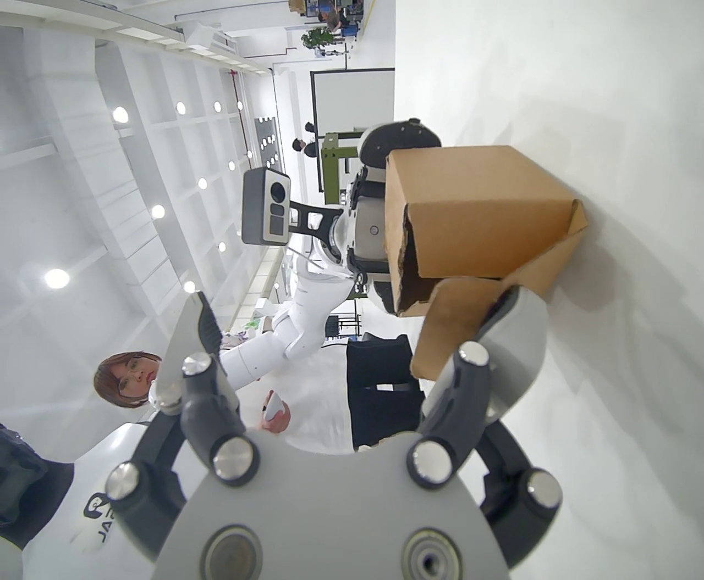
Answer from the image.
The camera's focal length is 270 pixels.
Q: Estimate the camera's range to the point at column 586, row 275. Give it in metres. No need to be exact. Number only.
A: 0.12
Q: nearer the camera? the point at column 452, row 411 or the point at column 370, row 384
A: point at column 452, row 411
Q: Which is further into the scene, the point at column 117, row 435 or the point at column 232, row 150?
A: point at column 232, row 150
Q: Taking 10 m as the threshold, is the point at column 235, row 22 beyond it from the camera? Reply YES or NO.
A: NO.
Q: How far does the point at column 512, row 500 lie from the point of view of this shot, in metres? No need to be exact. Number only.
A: 0.06
